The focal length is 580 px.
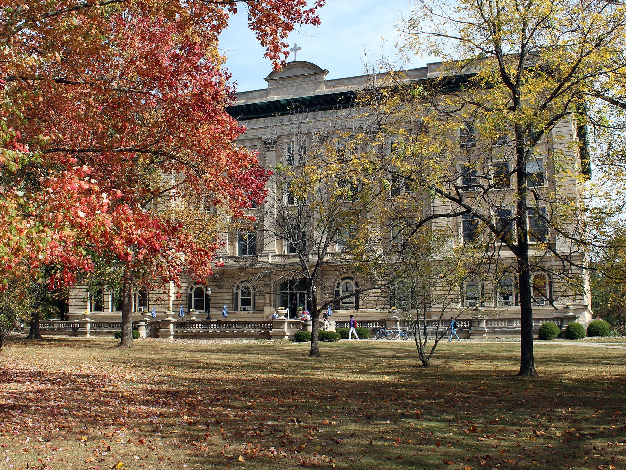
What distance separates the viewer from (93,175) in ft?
40.1

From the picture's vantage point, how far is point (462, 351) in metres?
26.9

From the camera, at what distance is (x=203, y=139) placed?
40.8ft

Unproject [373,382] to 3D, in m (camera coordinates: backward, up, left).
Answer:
(-14.93, -3.78, -1.56)

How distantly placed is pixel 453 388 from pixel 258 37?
8902 millimetres

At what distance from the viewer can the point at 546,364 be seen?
2029 cm

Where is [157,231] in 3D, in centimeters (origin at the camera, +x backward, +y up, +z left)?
(-937, 5, 248)

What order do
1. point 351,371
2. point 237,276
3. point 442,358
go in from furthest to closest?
point 237,276
point 442,358
point 351,371

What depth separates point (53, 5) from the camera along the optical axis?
9371 millimetres

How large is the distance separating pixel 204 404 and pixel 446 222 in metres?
18.4

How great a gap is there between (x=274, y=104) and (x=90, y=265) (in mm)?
41090

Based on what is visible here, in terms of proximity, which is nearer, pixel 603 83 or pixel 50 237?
pixel 50 237

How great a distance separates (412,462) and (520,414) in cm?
411

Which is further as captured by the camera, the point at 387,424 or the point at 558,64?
the point at 558,64

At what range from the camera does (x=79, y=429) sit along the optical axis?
8.24 metres

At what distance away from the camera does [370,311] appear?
45152 mm

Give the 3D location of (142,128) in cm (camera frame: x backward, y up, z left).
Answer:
(-1466, 266, 425)

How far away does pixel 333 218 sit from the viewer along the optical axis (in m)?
24.1

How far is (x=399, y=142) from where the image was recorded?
51.1 feet

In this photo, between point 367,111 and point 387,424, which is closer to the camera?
point 387,424

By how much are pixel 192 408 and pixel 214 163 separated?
18.9 ft

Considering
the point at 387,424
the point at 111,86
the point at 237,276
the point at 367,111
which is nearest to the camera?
the point at 387,424

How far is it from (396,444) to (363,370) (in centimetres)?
1114
